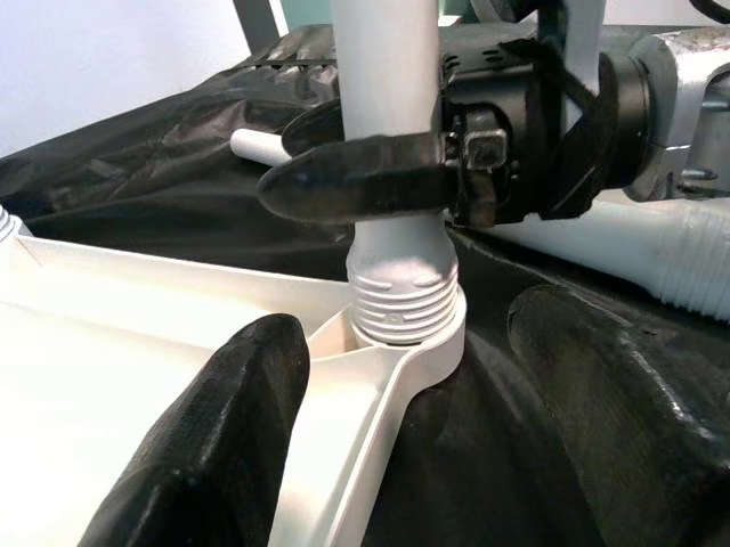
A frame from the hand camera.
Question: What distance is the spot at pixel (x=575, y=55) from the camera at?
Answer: roughly 0.132 meters

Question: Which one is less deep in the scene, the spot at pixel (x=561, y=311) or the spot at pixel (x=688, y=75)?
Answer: the spot at pixel (x=561, y=311)

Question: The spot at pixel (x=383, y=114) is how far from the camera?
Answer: roughly 0.143 meters

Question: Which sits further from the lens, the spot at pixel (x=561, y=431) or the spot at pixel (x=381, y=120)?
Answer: the spot at pixel (x=381, y=120)

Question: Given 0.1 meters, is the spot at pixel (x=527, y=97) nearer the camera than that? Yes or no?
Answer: no

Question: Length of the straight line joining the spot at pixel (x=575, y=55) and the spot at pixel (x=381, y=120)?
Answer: roughly 0.059 meters

